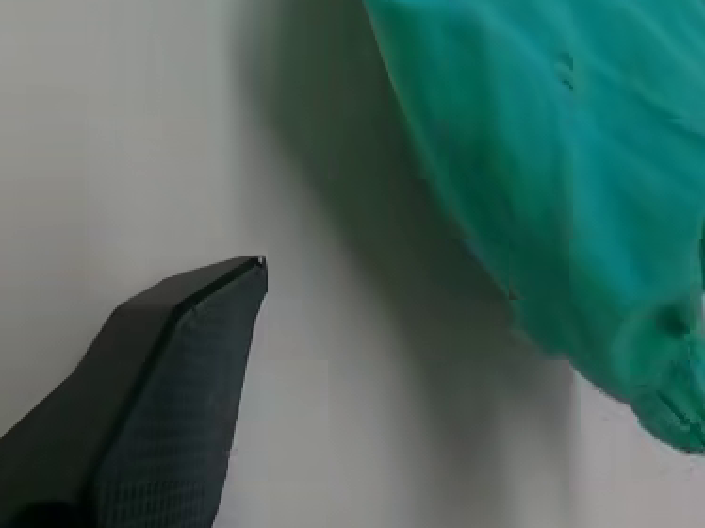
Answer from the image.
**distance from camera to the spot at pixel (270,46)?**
around 11.7 cm

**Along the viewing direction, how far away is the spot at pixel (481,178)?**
around 10.1 cm

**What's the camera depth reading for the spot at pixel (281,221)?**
around 11.4 cm

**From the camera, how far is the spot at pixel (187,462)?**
around 7.8 cm

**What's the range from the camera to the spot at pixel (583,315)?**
around 10.4 cm

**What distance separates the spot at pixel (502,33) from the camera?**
around 9.5 cm

